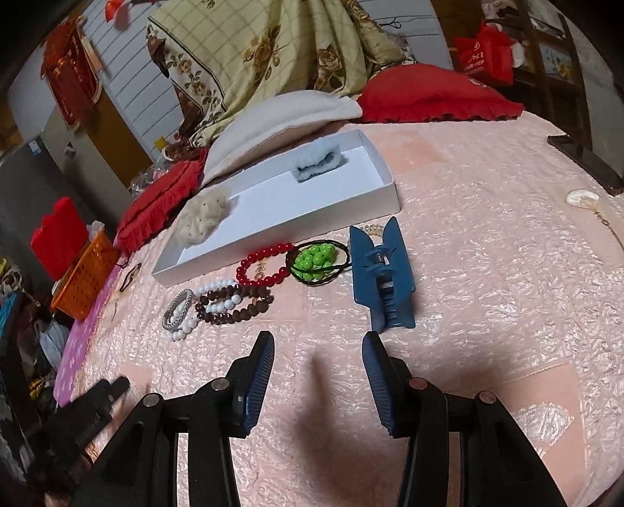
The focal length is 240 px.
Q: Estimate how far from the lens point (142, 318) is.
(A) 556 millimeters (B) 292 millimeters (C) 81 millimeters (D) 153 millimeters
A: (B)
Q: Find the depth of point (118, 324).
(A) 216 millimeters (B) 318 millimeters
A: (B)
Q: In this picture, how far from the camera is point (420, 94)?
(A) 75 millimeters (B) 335 millimeters (C) 710 millimeters (D) 158 millimeters
A: (B)
Q: I want the one farther from the camera, point (280, 93) or point (206, 297).
(A) point (206, 297) (B) point (280, 93)
A: (B)
Q: i need the depth for point (263, 207)
(A) 328 millimeters (B) 654 millimeters
A: (A)
Q: Calculate the distance from point (280, 93) to point (118, 324).
(A) 1402 millimeters (B) 877 millimeters (C) 2242 millimeters (D) 548 millimeters
A: (B)
